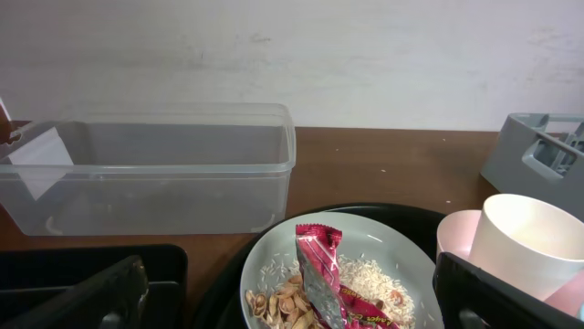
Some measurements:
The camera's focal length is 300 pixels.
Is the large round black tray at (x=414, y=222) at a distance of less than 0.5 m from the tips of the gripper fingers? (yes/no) yes
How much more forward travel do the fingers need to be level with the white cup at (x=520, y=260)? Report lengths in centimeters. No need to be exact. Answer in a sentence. The forward distance from the fingertips along the gripper's axis to the white cup at (x=520, y=260) is 10 cm.
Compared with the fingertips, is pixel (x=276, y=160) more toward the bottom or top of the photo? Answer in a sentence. Pixel (x=276, y=160) is nearer the top of the photo than the fingertips.
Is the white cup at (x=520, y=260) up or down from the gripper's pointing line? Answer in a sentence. To aim directly at the white cup at (x=520, y=260), the end effector must shift, in its own frame, down.
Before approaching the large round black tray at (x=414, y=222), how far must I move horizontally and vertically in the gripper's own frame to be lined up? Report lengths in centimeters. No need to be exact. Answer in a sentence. To center the large round black tray at (x=414, y=222) on the tool axis, the gripper moves 15 cm right and 15 cm down.
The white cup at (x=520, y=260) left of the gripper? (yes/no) no
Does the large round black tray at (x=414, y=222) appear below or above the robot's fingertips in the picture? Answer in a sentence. The large round black tray at (x=414, y=222) appears above the robot's fingertips in the picture.
